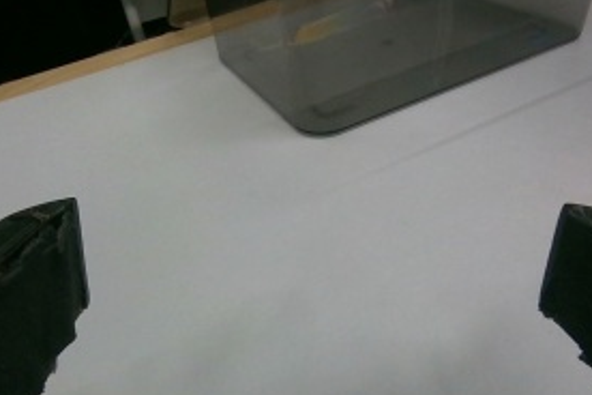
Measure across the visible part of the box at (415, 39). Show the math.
True span ≈ 24.6 cm
Opposite edges: (217, 39), (573, 39)
Span in the image = 573 - 217 = 356 px
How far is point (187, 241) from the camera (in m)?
0.223
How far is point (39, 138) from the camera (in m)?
0.322
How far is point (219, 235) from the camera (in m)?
0.223
